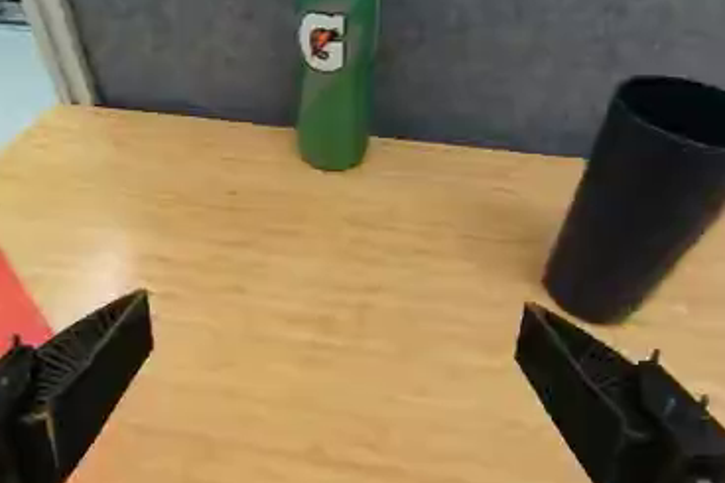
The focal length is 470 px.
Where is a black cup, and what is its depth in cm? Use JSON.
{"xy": [651, 198], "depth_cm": 27.7}
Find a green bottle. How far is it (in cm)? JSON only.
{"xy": [337, 68], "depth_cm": 41.6}
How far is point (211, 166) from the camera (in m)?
0.493
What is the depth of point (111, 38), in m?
0.541
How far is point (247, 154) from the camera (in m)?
0.511
